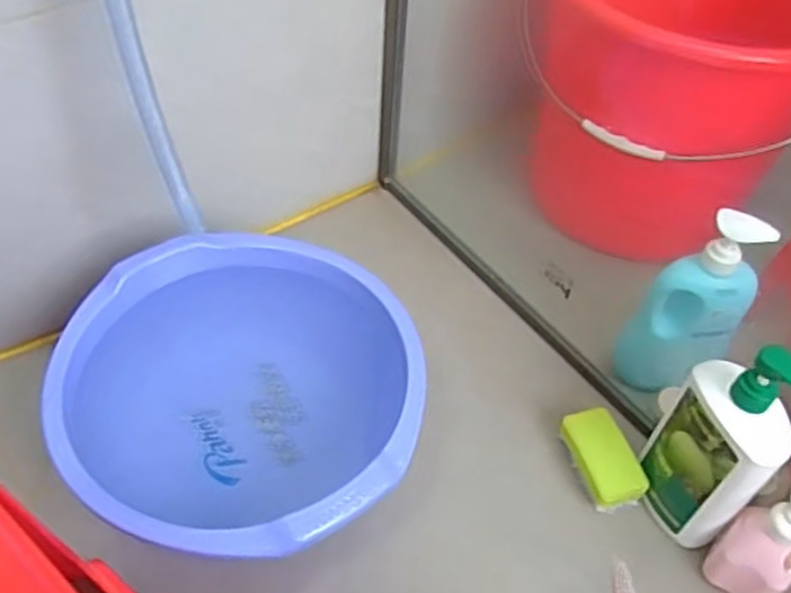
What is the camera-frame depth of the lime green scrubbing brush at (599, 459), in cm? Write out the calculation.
Edges: (579, 411), (626, 504)
Actual size across the line of sight ≈ 11.5 cm
Apparent size = √((626 − 579)² + (504 − 411)²) = 104 px
Focal length ≈ 760 px
Depth = focal length × actual size ÷ apparent size = 760 × 11.5 ÷ 104 = 84.0 cm
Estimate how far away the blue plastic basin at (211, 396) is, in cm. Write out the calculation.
Edges: (41, 394), (426, 394)
Actual size across the line of sight ≈ 38.6 cm
Apparent size = 426 − 41 = 385 px
Depth = focal length × actual size ÷ apparent size = 760 × 38.6 ÷ 385 = 76.2 cm
